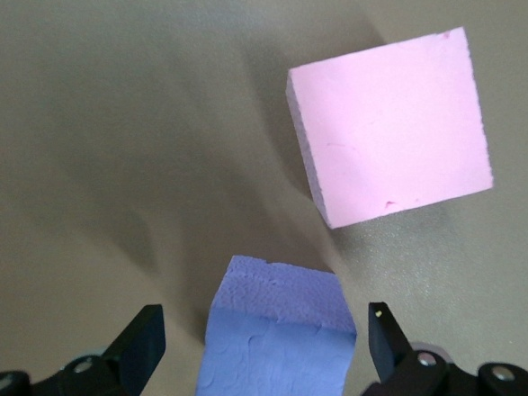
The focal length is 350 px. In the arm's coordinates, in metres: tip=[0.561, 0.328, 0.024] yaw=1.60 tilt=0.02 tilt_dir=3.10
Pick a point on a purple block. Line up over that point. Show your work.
Purple block: at (279, 333)
Going straight down, the gripper lands at: (267, 308)
Gap right in the picture ~ 0.006 m
Gap up in the picture ~ 0.006 m (measured parallel to the ground, though from here the point appears below the landing spot)
Picture right, in the arm's axes = (cos(yaw), sin(yaw)) = (cos(1.60), sin(1.60)) = (-0.029, 1.000)
Picture up, in the arm's axes = (-sin(yaw), cos(yaw)) = (-1.000, -0.029)
Move = gap right * picture right + gap up * picture up = 0.006 * (-0.029, 1.000) + 0.006 * (-1.000, -0.029) = (-0.006, 0.006) m
New position = tip + move = (0.561, 0.328) + (-0.006, 0.006) = (0.555, 0.334) m
Length of the move = sqrt((-0.006)**2 + 0.006**2) = 0.008 m
Lined up before moving (within 0.02 m)? 0.008 < 0.02, so yes
